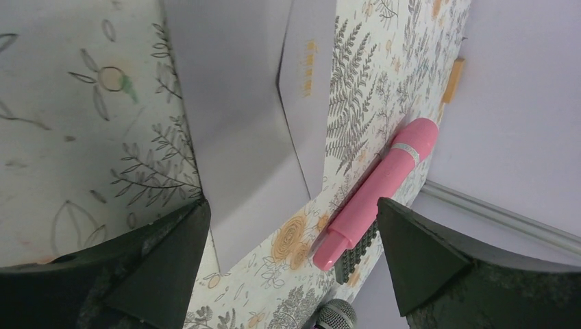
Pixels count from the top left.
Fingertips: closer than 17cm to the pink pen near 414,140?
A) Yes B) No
B

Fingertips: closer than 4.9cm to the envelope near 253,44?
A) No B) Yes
A

